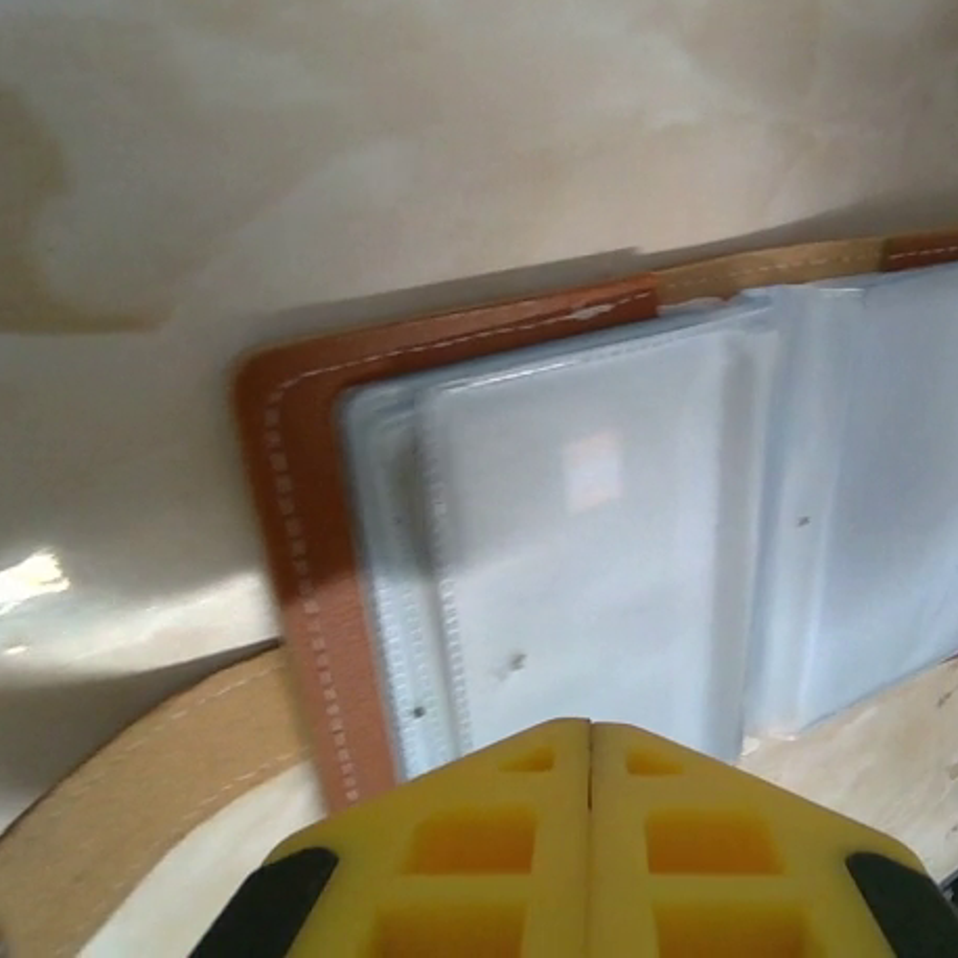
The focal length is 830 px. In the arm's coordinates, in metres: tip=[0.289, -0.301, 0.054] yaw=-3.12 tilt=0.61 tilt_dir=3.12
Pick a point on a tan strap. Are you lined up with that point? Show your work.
Tan strap: at (42, 890)
Where the gripper would land, going straight down: (474, 630)
Error right in the image ~ -0.055 m
Error up in the image ~ -0.008 m
Image right, in the arm's axes = (cos(yaw), sin(yaw)) = (cos(-3.12), sin(-3.12)) = (-1.000, -0.022)
Image up, in the arm's axes = (-sin(yaw), cos(yaw)) = (0.022, -1.000)
Move = error right * image right + error up * image up = -0.055 * (-1.000, -0.022) + (-0.008) * (0.022, -1.000) = (0.055, 0.009) m
Goal = tip + move = (0.289, -0.301) + (0.055, 0.009) = (0.344, -0.292) m
Distance to move = sqrt(0.055**2 + 0.009**2) = 0.056 m
Lined up (within 0.02 m)? 0.056 >= 0.02, so no
